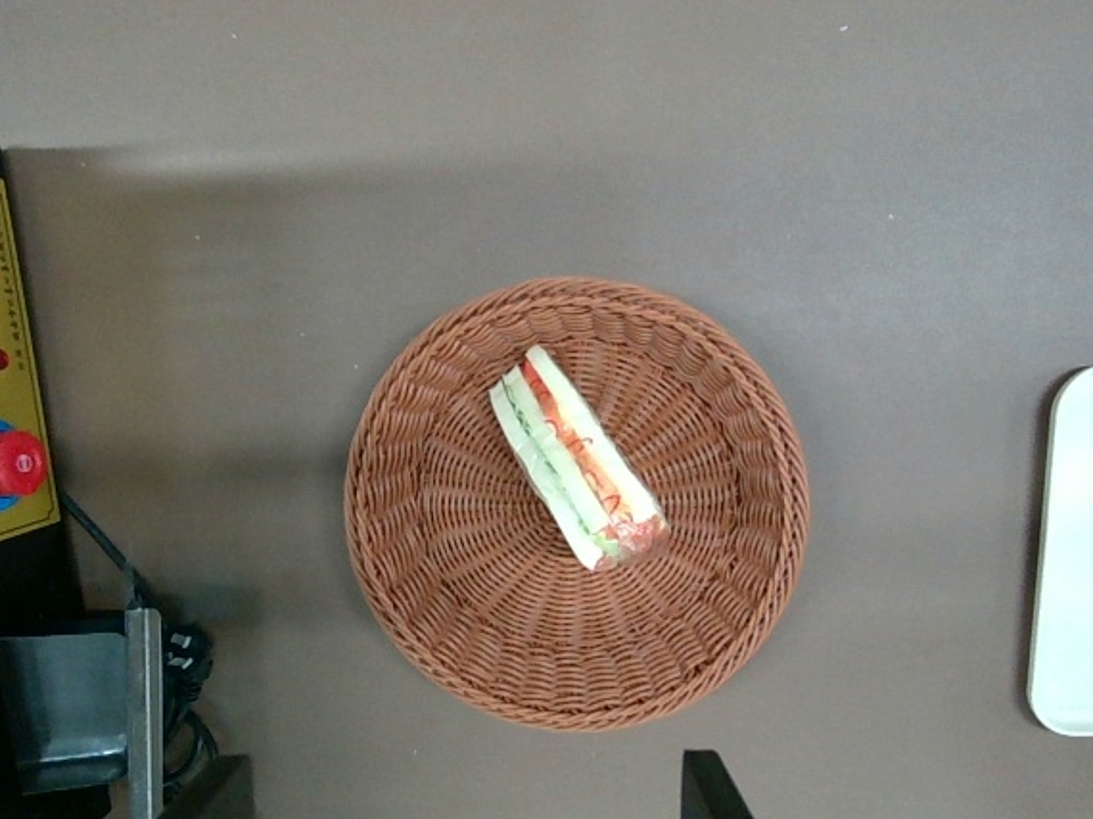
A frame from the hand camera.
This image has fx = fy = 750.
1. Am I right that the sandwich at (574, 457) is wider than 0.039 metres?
yep
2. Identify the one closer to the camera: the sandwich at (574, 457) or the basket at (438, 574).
the sandwich
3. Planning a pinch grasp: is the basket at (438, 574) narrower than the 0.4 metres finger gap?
yep
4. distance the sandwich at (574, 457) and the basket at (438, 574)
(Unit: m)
approximately 0.164 metres
